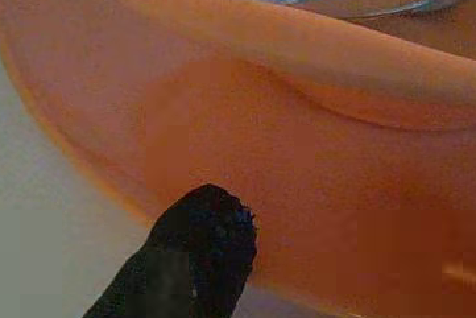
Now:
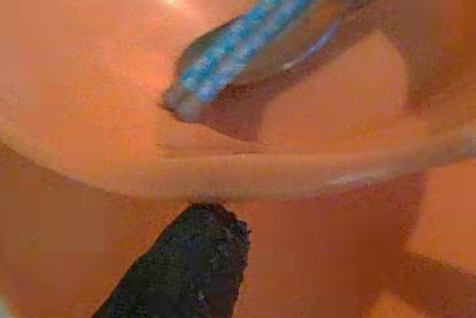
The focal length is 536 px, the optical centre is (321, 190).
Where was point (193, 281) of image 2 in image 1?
on the gripper
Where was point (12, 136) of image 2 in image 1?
moved
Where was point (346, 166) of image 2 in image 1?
moved
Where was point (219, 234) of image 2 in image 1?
on the gripper
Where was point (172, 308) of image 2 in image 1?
on the gripper
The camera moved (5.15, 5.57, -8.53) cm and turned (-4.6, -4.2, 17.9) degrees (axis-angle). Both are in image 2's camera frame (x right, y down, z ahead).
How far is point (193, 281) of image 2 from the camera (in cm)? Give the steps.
In image 1: it moves with the camera, so can't triangulate
Depth ≈ 7.5 cm
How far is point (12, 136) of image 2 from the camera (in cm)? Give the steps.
In image 1: it moved, so can't triangulate
Depth ≈ 10.4 cm
